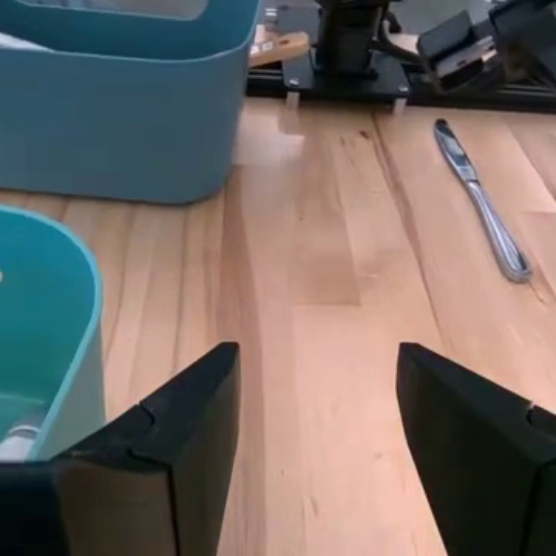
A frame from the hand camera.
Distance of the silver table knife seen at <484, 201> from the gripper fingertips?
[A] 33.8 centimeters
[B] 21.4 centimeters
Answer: [A]
